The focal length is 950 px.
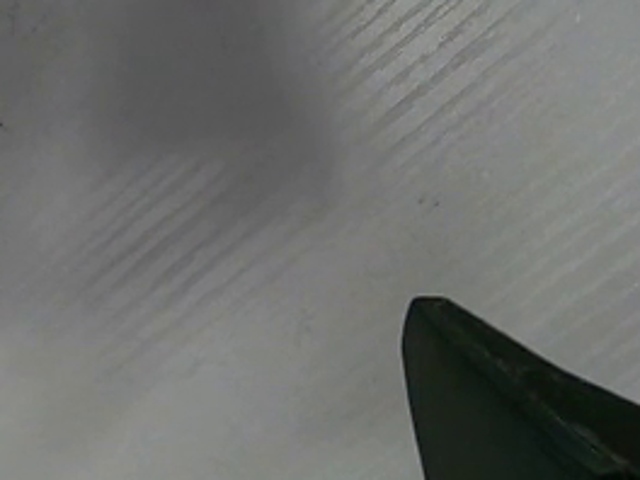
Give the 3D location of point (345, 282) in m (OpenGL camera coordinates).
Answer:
(0.004, -0.008, -0.187)

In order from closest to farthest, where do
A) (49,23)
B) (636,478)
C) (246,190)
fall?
(636,478) < (49,23) < (246,190)

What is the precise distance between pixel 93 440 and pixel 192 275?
44mm

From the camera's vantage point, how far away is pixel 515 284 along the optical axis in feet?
0.637

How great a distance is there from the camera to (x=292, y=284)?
185 millimetres

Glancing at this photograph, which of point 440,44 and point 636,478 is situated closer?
point 636,478

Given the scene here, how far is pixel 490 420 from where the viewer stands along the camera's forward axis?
112 millimetres

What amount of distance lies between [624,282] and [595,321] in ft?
0.033

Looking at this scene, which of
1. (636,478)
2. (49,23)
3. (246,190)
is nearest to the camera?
(636,478)

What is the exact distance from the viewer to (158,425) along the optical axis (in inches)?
7.69

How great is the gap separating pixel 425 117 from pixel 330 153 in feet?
0.059

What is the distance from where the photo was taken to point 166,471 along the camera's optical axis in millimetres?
202

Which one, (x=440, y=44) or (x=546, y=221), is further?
(x=546, y=221)

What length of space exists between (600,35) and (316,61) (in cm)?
5.0

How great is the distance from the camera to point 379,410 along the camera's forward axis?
0.203 meters

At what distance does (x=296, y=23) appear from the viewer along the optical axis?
6.32 inches

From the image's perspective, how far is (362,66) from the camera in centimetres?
16.6

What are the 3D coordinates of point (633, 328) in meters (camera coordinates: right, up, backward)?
(0.064, -0.018, -0.204)

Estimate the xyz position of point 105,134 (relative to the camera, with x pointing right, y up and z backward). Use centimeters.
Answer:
(-3.8, 1.9, -16.3)

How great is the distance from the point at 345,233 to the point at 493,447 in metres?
0.076

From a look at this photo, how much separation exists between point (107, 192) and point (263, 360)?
0.048 meters

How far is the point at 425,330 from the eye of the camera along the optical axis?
0.467 ft
